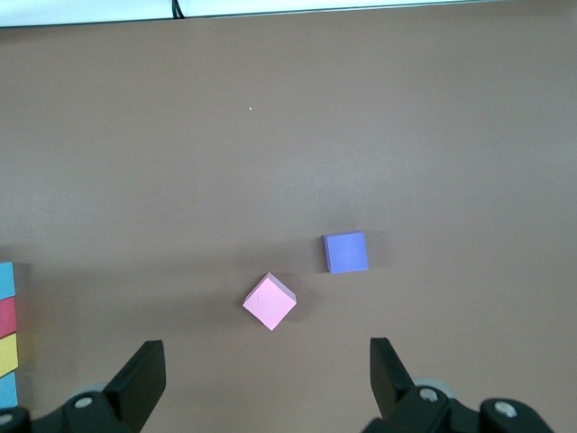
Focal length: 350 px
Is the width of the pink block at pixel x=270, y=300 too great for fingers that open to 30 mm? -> Yes.
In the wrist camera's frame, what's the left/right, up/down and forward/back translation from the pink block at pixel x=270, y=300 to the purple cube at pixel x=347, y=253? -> Right by 122 mm / up by 76 mm / back by 3 mm.
